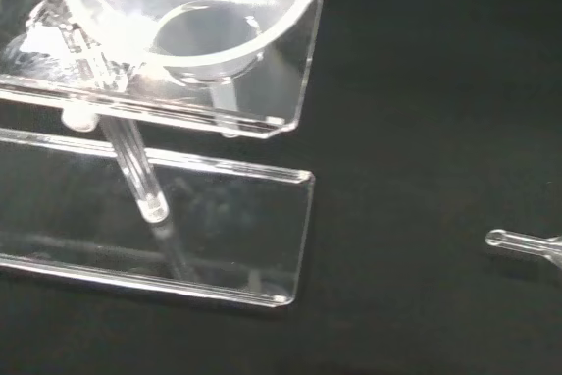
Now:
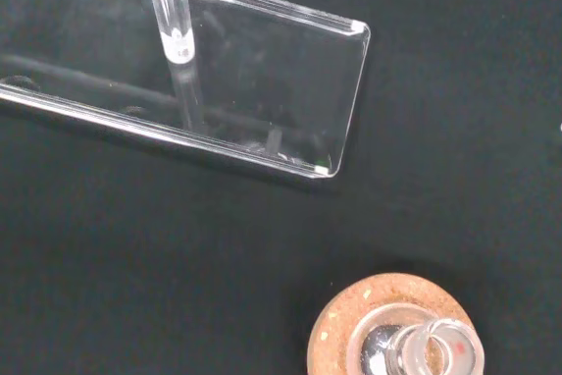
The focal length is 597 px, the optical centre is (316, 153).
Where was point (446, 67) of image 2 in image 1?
[382, 198]
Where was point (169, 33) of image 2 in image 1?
[142, 198]
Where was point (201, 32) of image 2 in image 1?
[174, 195]
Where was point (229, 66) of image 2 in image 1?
[198, 219]
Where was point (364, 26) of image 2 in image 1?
[309, 173]
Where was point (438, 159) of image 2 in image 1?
[382, 278]
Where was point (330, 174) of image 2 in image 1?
[286, 301]
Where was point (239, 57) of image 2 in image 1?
[206, 211]
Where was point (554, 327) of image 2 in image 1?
out of view
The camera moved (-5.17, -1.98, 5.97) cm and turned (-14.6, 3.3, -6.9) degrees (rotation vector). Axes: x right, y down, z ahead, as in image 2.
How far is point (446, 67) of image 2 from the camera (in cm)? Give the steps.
In image 1: (382, 198)
Lens distortion: small
Corrected for the turn = (382, 198) rotated by (14.6, -3.3, 6.9) degrees = (351, 51)
Parallax in x = 351 - 446 = -95 px
Pixels from centre = 351 - 316 = 35 px
Depth = (focal length · move right - pixels from centre · move ahead) / parallax = (597 · (-5.17) - 35 · 5.97) / (-95) = (-3086.49 - 208.95) / (-95) = -3295.44 / (-95) = 34.7 cm
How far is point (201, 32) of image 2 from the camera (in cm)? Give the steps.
In image 1: (174, 195)
Lens distortion: small
Corrected for the turn = (174, 195) rotated by (14.6, -3.3, 6.9) degrees = (139, 21)
Parallax in x = 139 - 201 = -62 px
Pixels from centre = 139 - 316 = -177 px
Depth = (focal length · move right - pixels from centre · move ahead) / parallax = (597 · (-5.17) - (-177) · 5.97) / (-62) = (-3086.49 - (-1056.69)) / (-62) = -2029.8 / (-62) = 32.7 cm
